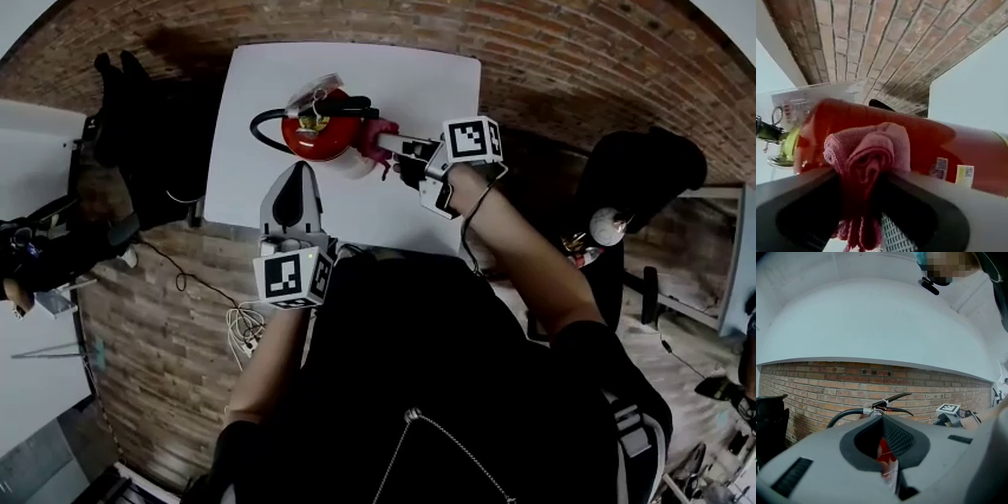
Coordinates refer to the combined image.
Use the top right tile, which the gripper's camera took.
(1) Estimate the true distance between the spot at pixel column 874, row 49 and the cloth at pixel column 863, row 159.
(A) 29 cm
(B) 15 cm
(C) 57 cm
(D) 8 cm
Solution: C
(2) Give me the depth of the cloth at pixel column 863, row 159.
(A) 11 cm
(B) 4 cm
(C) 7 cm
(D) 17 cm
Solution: A
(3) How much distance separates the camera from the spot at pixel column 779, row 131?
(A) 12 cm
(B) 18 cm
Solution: B
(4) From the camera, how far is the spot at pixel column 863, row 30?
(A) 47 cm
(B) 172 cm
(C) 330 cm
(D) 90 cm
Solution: A
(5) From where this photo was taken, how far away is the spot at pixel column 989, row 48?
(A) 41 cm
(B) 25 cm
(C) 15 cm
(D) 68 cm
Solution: A
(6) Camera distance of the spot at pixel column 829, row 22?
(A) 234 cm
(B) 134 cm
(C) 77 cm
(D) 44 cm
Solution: D
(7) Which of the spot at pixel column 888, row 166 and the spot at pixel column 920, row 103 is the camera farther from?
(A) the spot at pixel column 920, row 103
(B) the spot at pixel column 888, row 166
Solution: A
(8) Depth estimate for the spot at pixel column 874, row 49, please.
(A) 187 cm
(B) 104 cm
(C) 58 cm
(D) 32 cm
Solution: C
